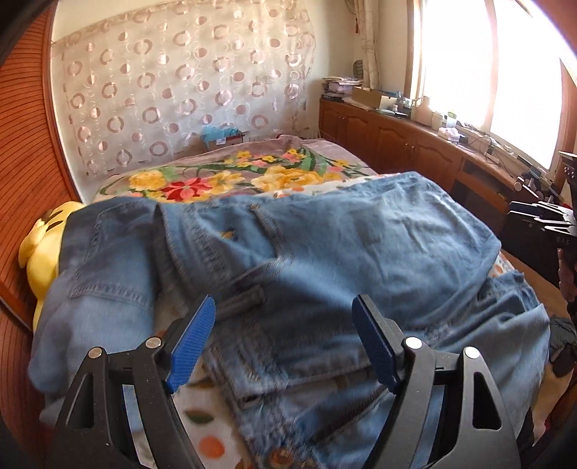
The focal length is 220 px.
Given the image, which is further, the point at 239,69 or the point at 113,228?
the point at 239,69

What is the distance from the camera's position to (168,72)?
1.154 meters

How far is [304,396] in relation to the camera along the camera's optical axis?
0.133m

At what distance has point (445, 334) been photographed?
0.142 meters

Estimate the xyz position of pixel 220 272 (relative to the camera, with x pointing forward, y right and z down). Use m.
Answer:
(0.181, -0.053, 0.025)

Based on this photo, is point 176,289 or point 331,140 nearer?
point 176,289

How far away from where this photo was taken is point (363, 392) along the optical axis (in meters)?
0.124

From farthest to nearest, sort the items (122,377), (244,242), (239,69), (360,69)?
(360,69) > (239,69) > (244,242) > (122,377)

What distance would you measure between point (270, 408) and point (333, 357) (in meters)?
0.060

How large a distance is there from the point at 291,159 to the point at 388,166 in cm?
84.2

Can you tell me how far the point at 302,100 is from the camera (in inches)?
69.20

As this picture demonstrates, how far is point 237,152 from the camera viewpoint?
1.124 meters

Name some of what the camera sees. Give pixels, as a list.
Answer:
- yellow plush toy (40, 245)

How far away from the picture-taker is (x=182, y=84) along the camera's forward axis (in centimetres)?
127.9

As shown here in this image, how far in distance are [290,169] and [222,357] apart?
97.4cm

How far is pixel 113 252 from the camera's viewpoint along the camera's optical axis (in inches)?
6.61

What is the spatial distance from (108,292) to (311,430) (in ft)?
0.607

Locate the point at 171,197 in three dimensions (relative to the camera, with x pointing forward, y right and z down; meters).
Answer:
(0.813, -0.456, -0.182)
